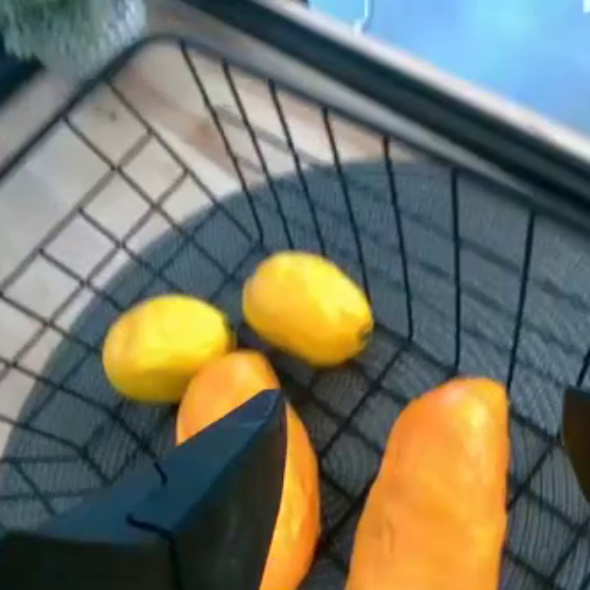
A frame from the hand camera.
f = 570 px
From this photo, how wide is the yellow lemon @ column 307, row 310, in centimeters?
Somewhere near 4.7 centimeters.
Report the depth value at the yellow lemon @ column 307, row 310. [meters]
Somewhere near 0.265 meters.
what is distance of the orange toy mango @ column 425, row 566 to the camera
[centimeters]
20.0 centimeters or so.
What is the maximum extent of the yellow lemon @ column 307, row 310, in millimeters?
66 millimeters end to end.
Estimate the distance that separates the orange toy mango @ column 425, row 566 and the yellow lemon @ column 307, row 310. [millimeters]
Approximately 121 millimeters.
